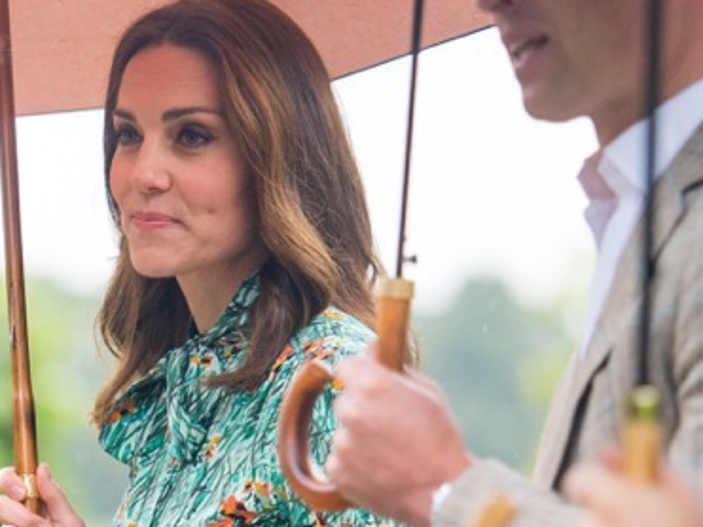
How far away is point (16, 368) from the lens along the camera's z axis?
7.13 m

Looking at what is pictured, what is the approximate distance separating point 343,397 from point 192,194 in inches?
92.1

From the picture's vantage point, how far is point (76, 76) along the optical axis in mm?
8167

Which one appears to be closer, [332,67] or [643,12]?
[643,12]

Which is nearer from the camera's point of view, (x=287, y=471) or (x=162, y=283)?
(x=287, y=471)

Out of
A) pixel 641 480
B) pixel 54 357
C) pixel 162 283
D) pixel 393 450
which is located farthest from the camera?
pixel 54 357

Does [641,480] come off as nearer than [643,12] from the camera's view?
Yes

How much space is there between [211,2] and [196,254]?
535 mm

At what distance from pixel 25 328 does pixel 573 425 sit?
2678 millimetres

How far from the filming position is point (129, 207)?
22.9 feet

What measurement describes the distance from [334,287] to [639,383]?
2.66 metres

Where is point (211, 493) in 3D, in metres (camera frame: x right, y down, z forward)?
(-0.21, 0.34, 6.48)

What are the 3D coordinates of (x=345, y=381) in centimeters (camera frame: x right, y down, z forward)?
(-1, 13, 464)

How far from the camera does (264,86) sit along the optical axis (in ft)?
23.2

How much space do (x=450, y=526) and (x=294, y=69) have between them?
10.0 feet

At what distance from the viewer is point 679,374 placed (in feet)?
14.2

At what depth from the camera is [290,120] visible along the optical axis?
708 cm

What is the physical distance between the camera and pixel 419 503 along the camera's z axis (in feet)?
14.7

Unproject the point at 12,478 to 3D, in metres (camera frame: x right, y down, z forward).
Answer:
(-0.53, 0.34, 6.87)

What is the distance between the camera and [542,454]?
15.3 ft

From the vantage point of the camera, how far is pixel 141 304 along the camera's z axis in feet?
24.6

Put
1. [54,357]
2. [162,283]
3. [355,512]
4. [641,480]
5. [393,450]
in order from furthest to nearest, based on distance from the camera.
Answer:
[54,357] > [162,283] > [355,512] > [393,450] > [641,480]

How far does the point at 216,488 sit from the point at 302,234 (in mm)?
587
